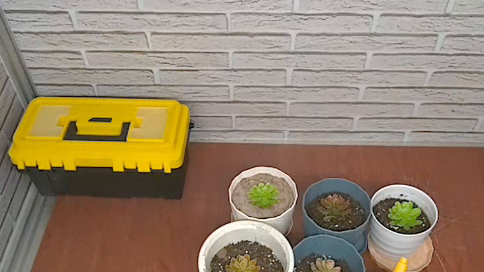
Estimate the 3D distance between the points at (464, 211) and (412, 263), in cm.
21.0
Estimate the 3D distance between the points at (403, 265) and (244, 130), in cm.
53.8
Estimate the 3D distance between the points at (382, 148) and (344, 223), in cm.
37.1
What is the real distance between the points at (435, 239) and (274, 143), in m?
0.46
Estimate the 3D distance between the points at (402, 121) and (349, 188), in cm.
32.6
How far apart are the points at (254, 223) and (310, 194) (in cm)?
15.3
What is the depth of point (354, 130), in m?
1.23
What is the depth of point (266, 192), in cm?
96.8
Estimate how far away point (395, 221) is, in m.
0.97
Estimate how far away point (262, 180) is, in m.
1.02
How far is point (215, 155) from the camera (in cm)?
122.1
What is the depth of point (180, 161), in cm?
100.6
